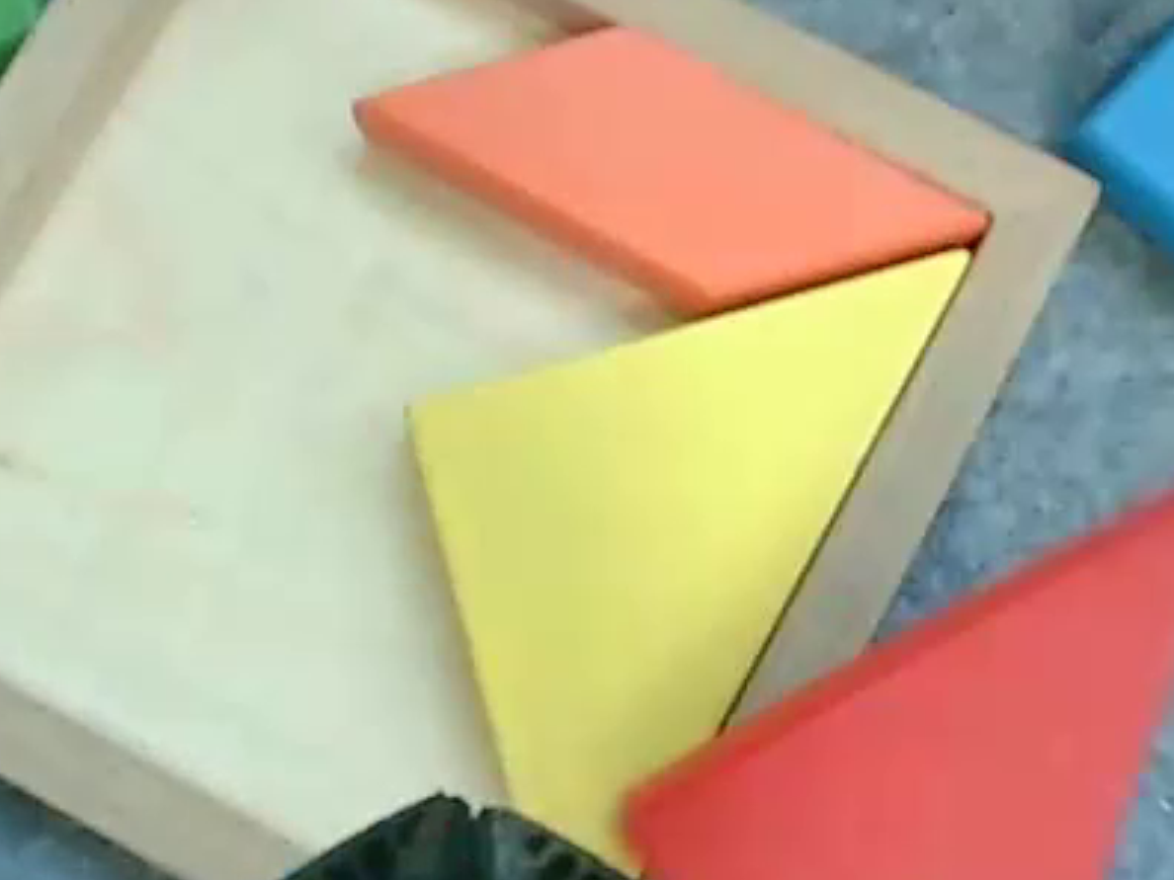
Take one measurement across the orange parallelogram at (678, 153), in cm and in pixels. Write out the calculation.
Actual span: about 3.2 cm
Edge pixels: (614, 276), (722, 72)
Span in the image = sqrt((722 - 614)^2 + (276 - 72)^2) = 231 px
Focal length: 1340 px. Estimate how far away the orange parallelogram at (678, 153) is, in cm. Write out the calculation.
Distance = focal length * actual span / span in the image = 1340 * 3.2 / 231 = 18.6 cm
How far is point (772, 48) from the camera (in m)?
0.185
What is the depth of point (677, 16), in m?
0.187
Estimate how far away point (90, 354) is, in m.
0.182
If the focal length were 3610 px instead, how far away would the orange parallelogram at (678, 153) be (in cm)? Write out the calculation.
Distance = focal length * actual span / span in the image = 3610 * 3.2 / 231 = 50.0 cm
